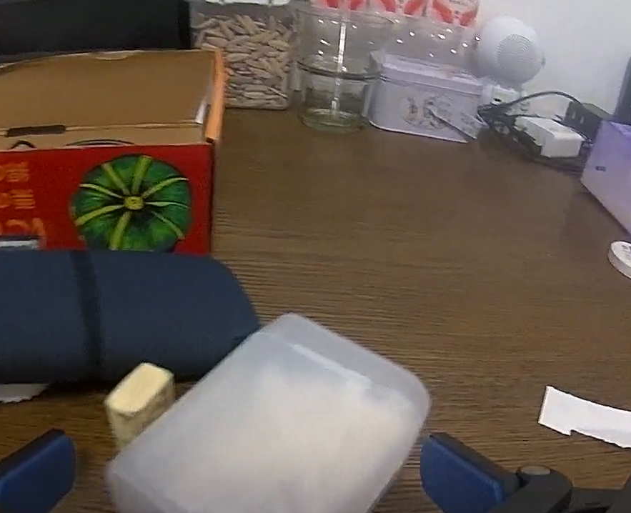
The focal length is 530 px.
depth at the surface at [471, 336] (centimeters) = 25.7
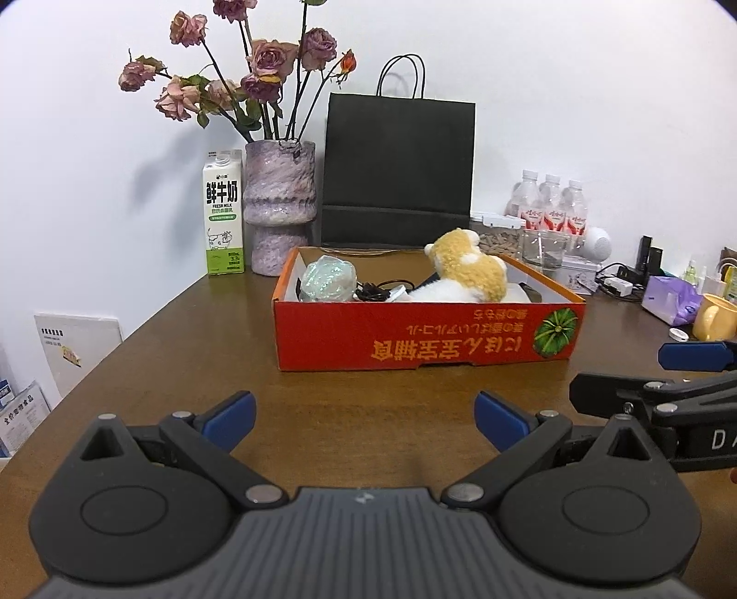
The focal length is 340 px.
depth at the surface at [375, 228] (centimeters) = 58.4
